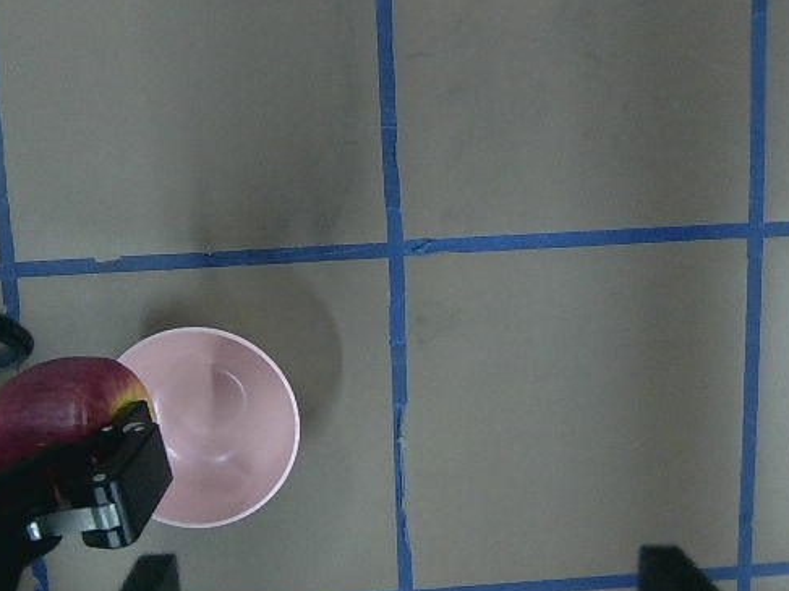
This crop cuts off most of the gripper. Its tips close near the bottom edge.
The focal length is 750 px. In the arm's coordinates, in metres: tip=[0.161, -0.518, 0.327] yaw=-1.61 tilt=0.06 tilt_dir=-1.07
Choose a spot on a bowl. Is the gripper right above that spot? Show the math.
Bowl: pixel (221, 395)
Where the gripper would land: (345, 351)
Offset right in the picture ≈ -0.081 m
Offset up in the picture ≈ -0.027 m
Picture right, in the arm's axes = (cos(yaw), sin(yaw)) = (cos(-1.61), sin(-1.61)) = (-0.039, -0.999)
Picture up, in the arm's axes = (-sin(yaw), cos(yaw)) = (0.999, -0.039)
Move = offset right × picture right + offset up × picture up = -0.081 × (-0.039, -0.999) + (-0.027) × (0.999, -0.039) = (-0.024, 0.082) m
New position = tip + move = (0.161, -0.518) + (-0.024, 0.082) = (0.137, -0.436) m
Distance to move = √((-0.024)² + 0.082²) = 0.085 m
Lined up (within 0.02 m)? 0.085 ≥ 0.02, so no
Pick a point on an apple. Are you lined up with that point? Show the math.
Apple: pixel (62, 399)
Where the gripper would land: (345, 351)
Offset right in the picture ≈ -0.123 m
Offset up in the picture ≈ 0.007 m (measured parallel to the ground, though from here the point appears below the landing spot)
Picture right, in the arm's axes = (cos(yaw), sin(yaw)) = (cos(-1.61), sin(-1.61)) = (-0.039, -0.999)
Picture up, in the arm's axes = (-sin(yaw), cos(yaw)) = (0.999, -0.039)
Move = offset right × picture right + offset up × picture up = -0.123 × (-0.039, -0.999) + 0.007 × (0.999, -0.039) = (0.012, 0.123) m
New position = tip + move = (0.161, -0.518) + (0.012, 0.123) = (0.173, -0.395) m
Distance to move = √(0.012² + 0.123²) = 0.124 m
Lined up (within 0.02 m)? 0.124 ≥ 0.02, so no
